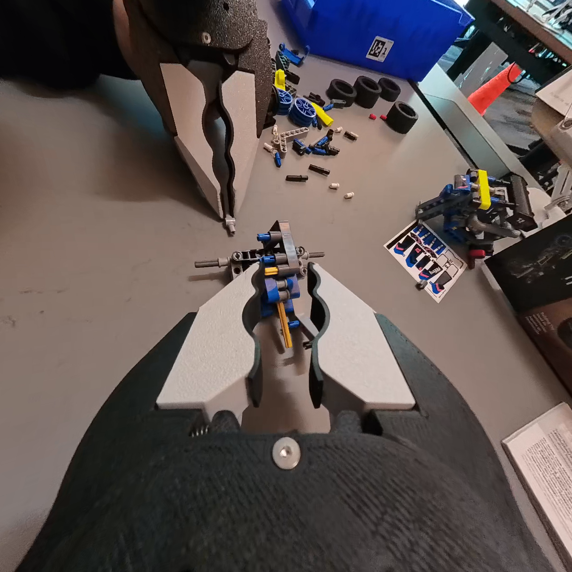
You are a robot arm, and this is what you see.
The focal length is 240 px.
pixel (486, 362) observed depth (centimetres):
23
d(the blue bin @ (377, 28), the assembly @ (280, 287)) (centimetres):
50
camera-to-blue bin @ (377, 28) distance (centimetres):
39
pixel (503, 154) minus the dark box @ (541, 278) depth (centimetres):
22
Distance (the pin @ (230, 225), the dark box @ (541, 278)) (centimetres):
31
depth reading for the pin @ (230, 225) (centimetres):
20
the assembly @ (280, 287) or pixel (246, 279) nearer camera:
pixel (246, 279)
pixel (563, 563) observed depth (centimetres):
17
